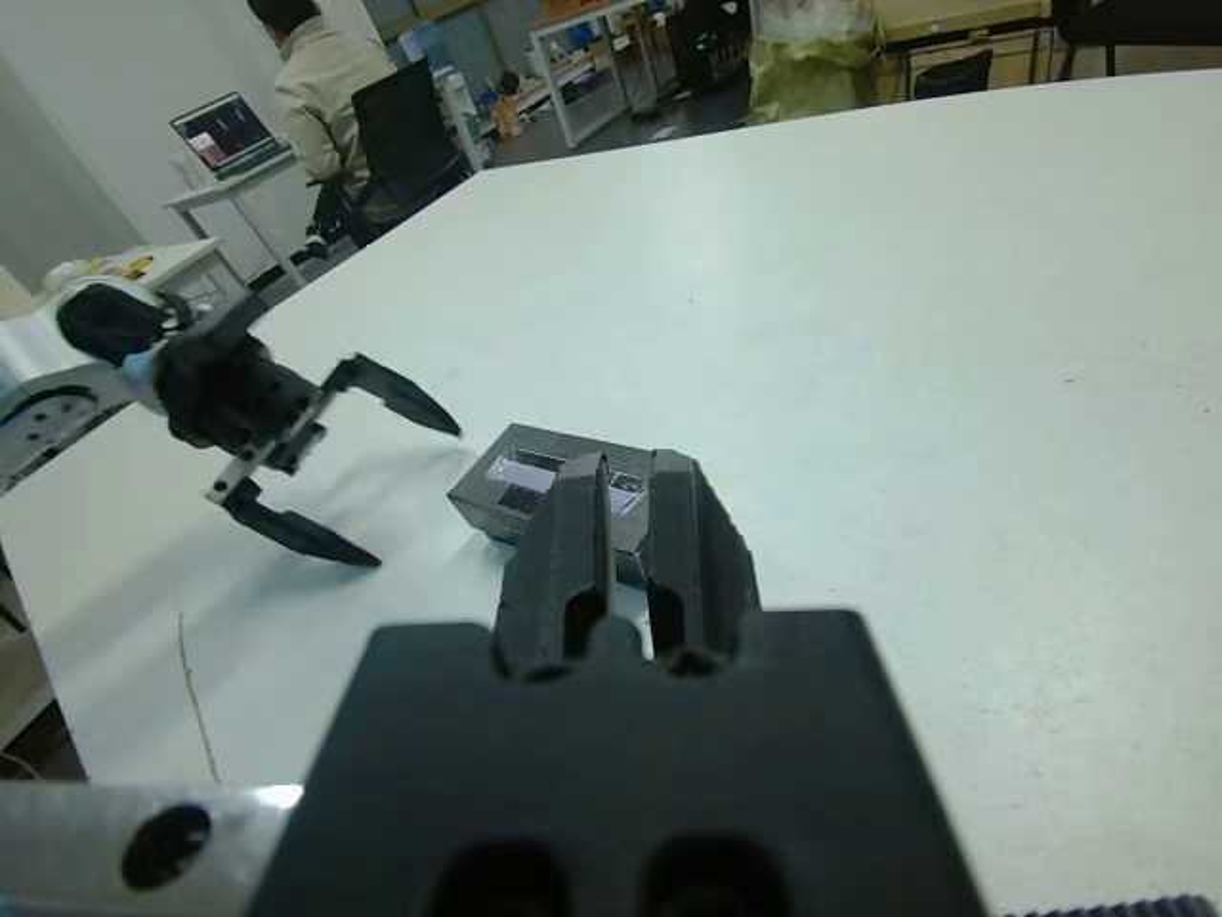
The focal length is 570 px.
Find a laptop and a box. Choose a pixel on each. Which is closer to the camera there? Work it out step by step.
Laptop: pixel (222, 132), depth ≈ 236.4 cm
Box: pixel (499, 495), depth ≈ 27.8 cm
Depths: 27.8 < 236.4
Answer: box
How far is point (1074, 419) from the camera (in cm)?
23.6
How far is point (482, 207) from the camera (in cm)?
77.5
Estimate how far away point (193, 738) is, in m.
0.266
